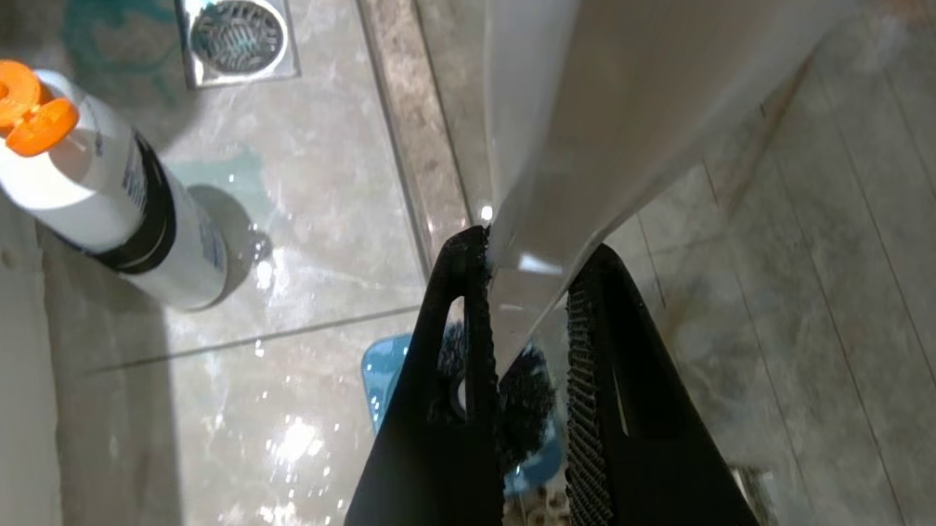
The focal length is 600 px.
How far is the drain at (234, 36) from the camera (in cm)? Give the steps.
Real size: about 8.7 cm
Edges: (189, 36), (285, 36)
Apparent size = 285 - 189 = 96 px
Distance from the camera = focal length * real size / apparent size = 600 * 8.7 / 96 = 54.4 cm
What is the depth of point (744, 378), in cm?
53.7
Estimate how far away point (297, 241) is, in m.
0.52
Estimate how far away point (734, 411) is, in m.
0.53
